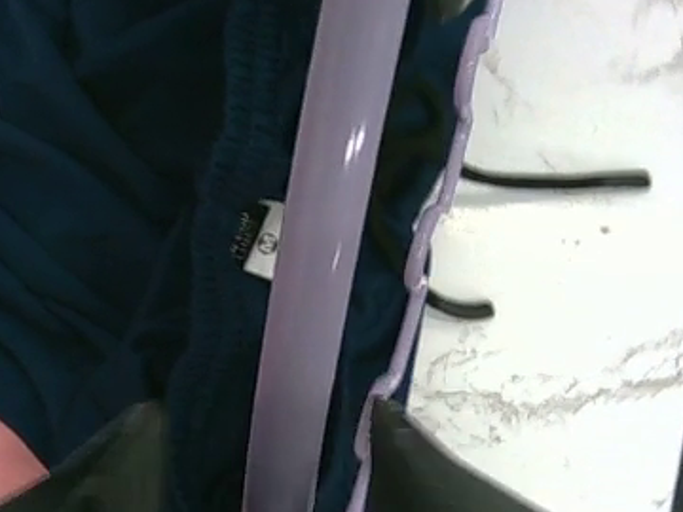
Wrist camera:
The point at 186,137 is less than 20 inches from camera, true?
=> yes
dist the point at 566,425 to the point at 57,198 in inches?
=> 9.8 inches
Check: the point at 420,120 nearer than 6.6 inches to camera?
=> no
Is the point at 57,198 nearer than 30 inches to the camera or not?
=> yes
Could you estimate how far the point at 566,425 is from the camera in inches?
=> 13.1 inches
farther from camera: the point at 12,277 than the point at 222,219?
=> yes
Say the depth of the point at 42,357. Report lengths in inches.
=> 11.9 inches
